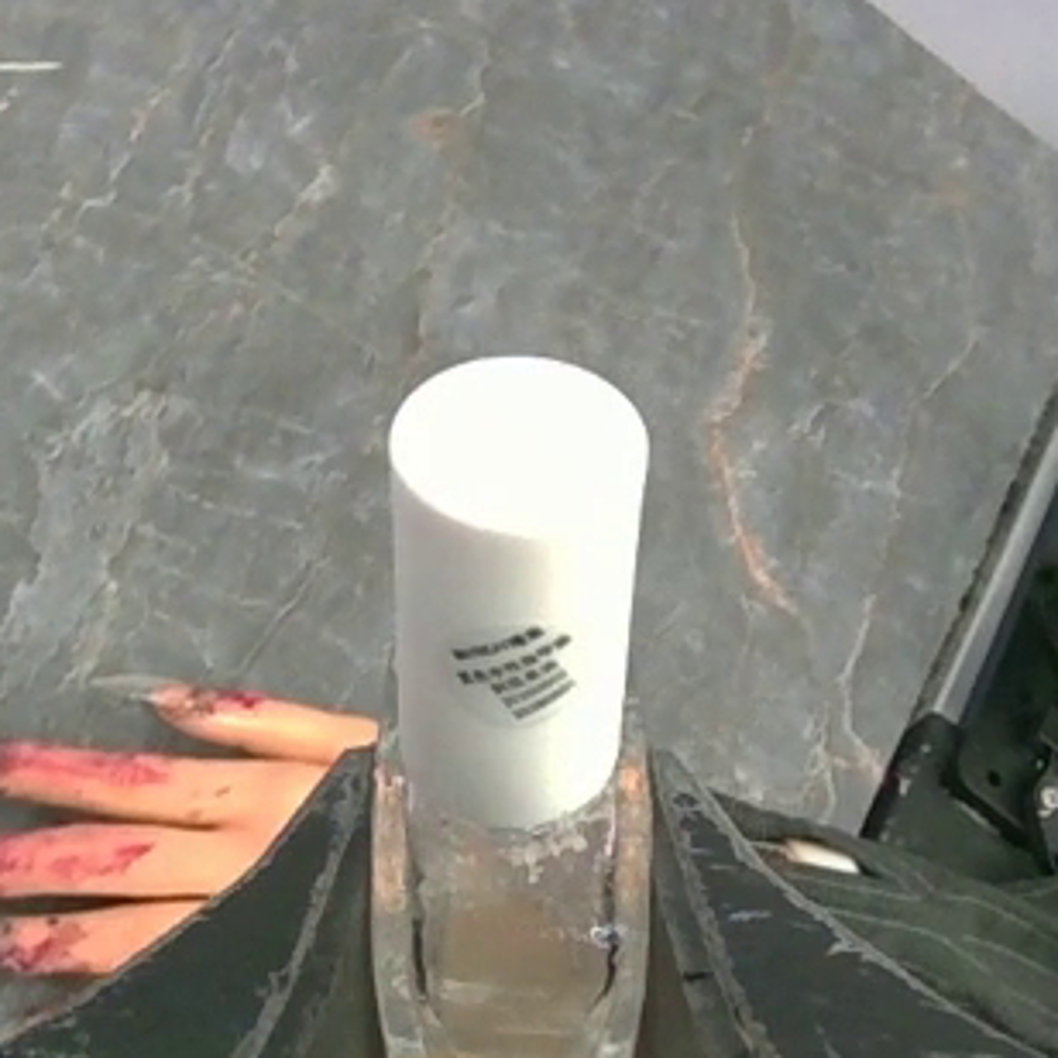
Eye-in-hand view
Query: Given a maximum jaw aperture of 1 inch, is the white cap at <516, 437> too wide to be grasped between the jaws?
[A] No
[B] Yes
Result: [A] No
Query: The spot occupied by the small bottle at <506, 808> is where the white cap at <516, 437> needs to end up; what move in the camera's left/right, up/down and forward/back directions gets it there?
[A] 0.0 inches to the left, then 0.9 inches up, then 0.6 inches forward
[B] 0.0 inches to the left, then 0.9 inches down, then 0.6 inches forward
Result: [B] 0.0 inches to the left, then 0.9 inches down, then 0.6 inches forward
